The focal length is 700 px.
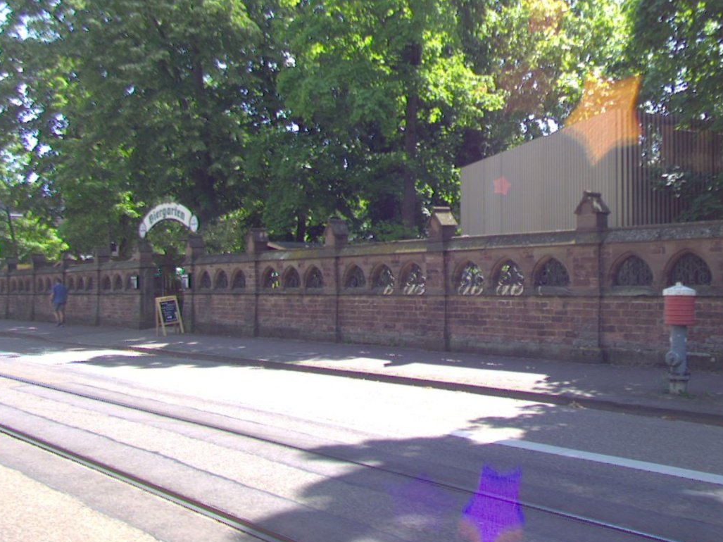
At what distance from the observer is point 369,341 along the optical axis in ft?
51.5

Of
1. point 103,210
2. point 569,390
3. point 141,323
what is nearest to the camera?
point 569,390

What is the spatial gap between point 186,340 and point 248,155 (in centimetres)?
801

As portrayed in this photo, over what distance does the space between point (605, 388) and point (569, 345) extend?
2.49 meters

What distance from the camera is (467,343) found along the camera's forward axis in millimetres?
13468

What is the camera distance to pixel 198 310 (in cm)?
2172

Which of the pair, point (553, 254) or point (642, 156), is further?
point (642, 156)

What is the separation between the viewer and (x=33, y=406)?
384 inches

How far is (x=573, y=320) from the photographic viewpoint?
11644 millimetres

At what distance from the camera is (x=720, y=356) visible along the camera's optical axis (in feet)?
31.9

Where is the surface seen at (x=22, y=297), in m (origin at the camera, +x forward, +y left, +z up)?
(33.93, 14.82, -1.18)

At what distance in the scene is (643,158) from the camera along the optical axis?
12.8 meters

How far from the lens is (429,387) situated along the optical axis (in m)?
10.7

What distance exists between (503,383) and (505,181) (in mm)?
7890

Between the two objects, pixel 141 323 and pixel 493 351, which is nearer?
pixel 493 351

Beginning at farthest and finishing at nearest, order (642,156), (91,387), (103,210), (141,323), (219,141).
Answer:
1. (103,210)
2. (219,141)
3. (141,323)
4. (642,156)
5. (91,387)

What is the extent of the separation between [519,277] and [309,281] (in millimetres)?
6585

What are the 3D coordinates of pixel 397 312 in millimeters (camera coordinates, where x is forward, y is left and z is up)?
(15011, -807, -857)

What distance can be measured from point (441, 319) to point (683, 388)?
619 centimetres

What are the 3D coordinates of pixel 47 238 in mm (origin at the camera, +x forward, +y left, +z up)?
(42693, 17365, 1743)

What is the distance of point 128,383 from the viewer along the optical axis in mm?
11905

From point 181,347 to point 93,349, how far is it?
9.12ft

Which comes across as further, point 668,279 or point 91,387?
point 91,387
